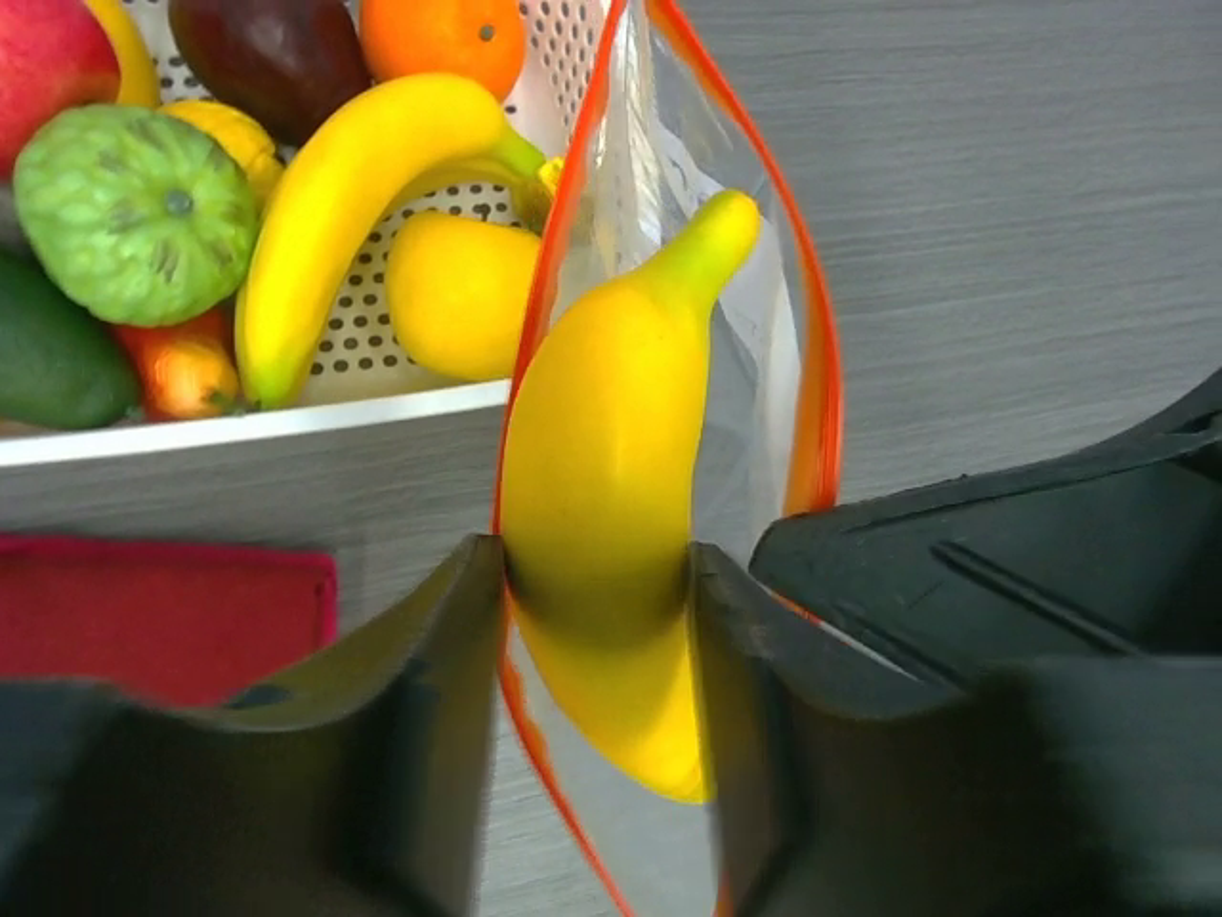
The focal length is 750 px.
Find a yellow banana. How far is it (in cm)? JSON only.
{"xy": [602, 440], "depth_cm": 13.1}
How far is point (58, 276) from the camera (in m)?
0.25
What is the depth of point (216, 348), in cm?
29.4
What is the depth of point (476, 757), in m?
0.11
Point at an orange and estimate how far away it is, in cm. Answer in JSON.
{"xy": [440, 35], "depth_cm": 32.3}
